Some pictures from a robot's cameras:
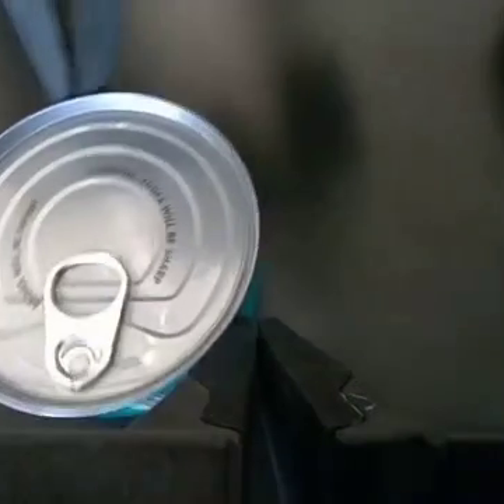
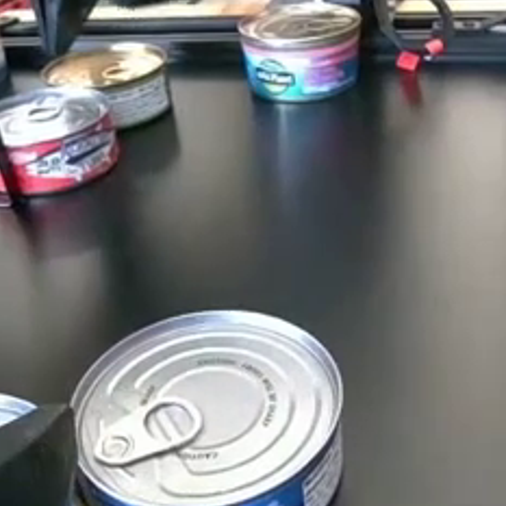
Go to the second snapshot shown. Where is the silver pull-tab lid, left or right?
Left.
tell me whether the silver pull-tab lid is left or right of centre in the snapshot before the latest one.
Left.
